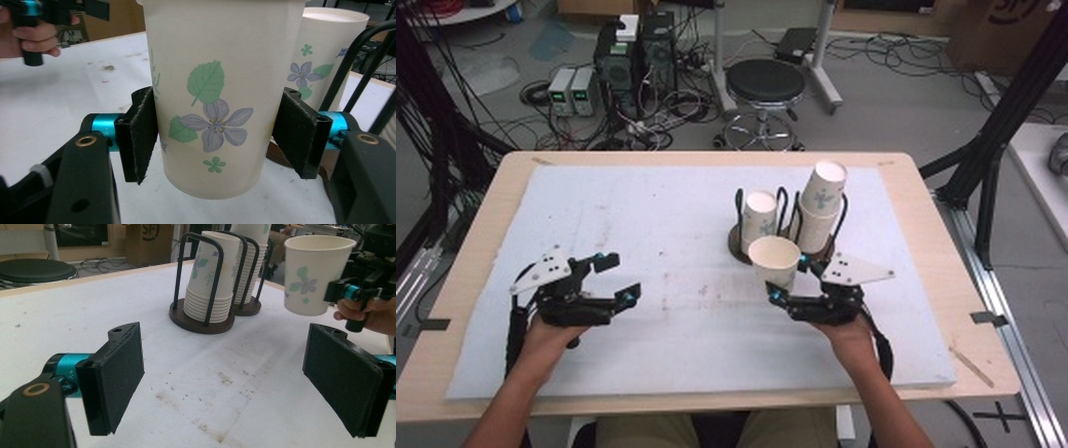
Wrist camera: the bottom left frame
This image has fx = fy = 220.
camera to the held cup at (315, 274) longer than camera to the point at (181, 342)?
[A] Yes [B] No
[B] No
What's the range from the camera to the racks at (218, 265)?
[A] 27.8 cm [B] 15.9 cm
[A] 27.8 cm
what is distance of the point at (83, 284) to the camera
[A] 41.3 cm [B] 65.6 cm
[A] 41.3 cm
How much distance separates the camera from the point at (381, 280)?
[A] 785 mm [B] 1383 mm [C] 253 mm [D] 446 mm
[C] 253 mm
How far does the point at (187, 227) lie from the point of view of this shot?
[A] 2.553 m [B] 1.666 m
[A] 2.553 m
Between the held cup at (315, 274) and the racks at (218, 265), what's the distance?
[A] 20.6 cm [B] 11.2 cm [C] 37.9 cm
[B] 11.2 cm
